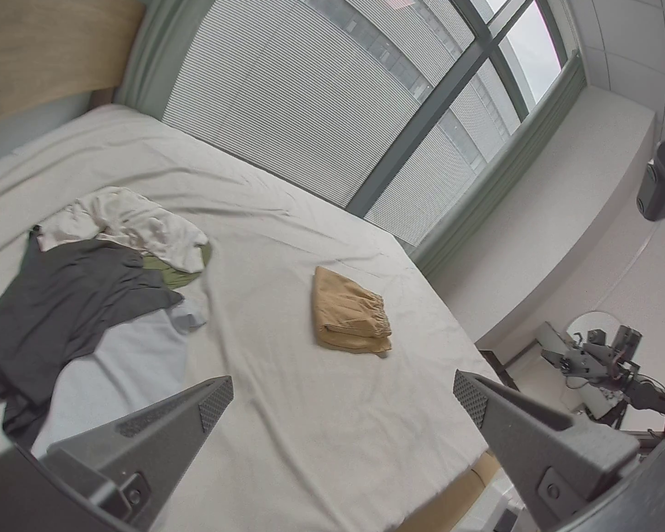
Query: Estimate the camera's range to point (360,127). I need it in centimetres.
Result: about 134.5 cm
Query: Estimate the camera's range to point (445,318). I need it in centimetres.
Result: about 116.1 cm
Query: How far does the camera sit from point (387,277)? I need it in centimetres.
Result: about 107.6 cm
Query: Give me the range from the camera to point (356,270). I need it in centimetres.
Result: about 94.1 cm
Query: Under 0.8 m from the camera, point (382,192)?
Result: no
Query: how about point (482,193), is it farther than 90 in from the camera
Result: no
